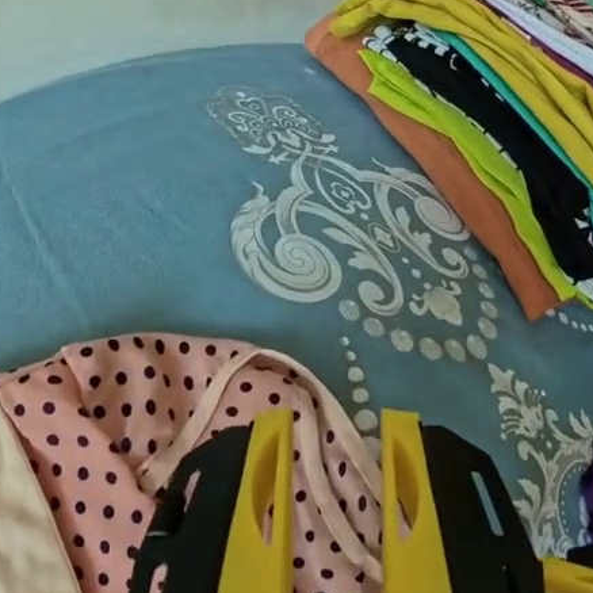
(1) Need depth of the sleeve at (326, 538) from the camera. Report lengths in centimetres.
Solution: Somewhere near 19.6 cm.
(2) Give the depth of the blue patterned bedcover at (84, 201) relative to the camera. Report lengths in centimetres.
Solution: I'd say 30.1 cm.
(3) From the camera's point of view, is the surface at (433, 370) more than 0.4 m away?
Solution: no
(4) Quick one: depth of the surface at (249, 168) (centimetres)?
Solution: I'd estimate 36.7 cm.
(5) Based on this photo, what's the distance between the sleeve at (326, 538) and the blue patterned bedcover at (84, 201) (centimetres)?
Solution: Roughly 32.0 cm.
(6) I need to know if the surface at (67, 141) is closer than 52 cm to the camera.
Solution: yes
